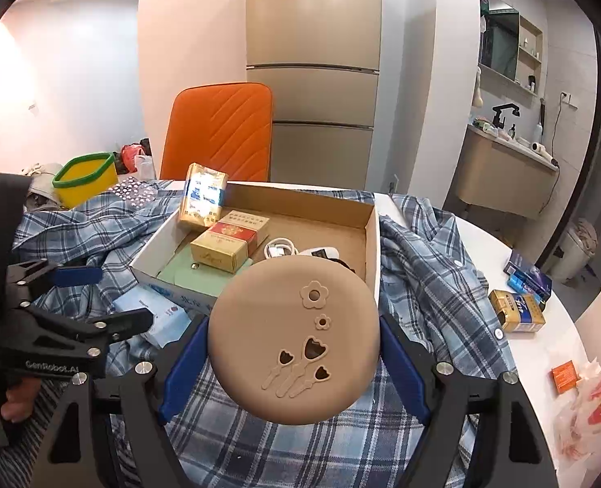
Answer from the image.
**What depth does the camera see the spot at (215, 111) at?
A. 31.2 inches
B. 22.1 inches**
B. 22.1 inches

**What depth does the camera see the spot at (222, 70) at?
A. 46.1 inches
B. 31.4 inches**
A. 46.1 inches

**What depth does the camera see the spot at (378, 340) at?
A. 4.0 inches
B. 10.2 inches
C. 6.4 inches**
A. 4.0 inches

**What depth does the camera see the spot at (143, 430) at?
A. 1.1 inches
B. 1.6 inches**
B. 1.6 inches

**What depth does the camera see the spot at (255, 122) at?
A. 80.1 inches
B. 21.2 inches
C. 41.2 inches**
B. 21.2 inches

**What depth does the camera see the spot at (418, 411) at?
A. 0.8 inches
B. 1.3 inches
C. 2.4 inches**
C. 2.4 inches

